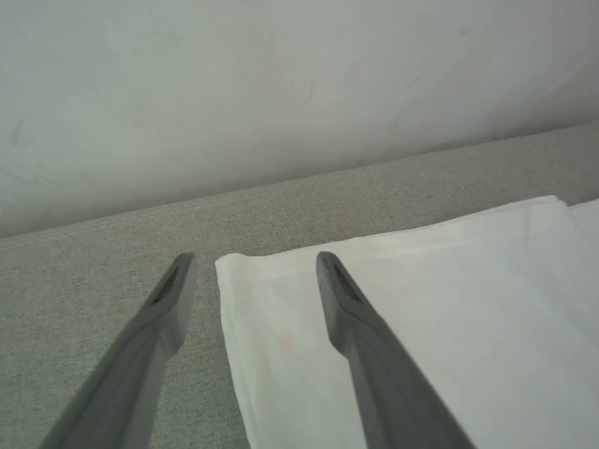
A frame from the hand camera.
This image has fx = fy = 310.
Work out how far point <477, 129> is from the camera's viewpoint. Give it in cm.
40.4 centimetres
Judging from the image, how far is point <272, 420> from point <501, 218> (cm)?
22.6 centimetres
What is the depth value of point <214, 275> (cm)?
20.2 centimetres
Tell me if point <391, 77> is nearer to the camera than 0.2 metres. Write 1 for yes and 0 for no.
0
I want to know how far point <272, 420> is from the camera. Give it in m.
0.164 metres
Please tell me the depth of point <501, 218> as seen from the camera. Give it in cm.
25.9 centimetres
